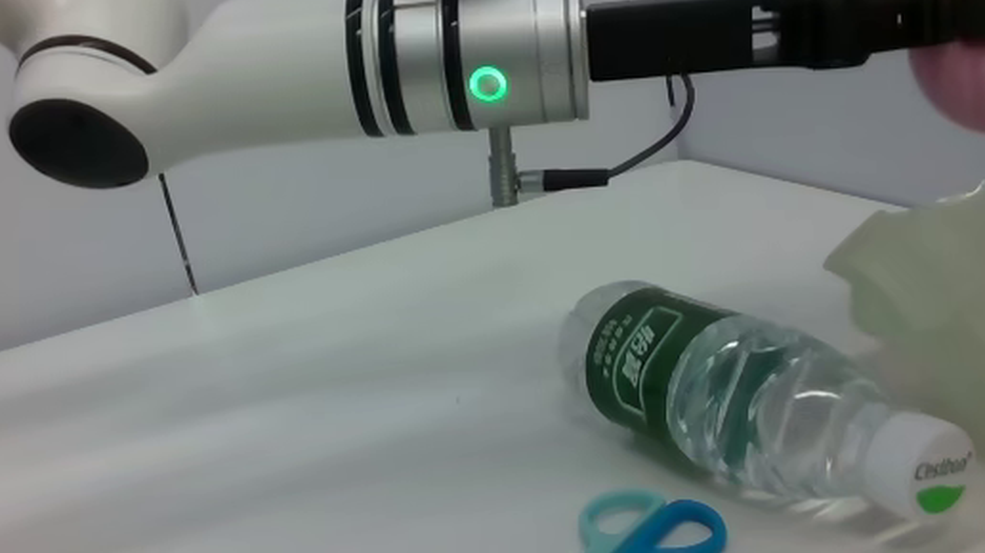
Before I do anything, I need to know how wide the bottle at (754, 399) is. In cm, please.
Roughly 5.9 cm.

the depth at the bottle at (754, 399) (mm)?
It's roughly 396 mm from the lens.

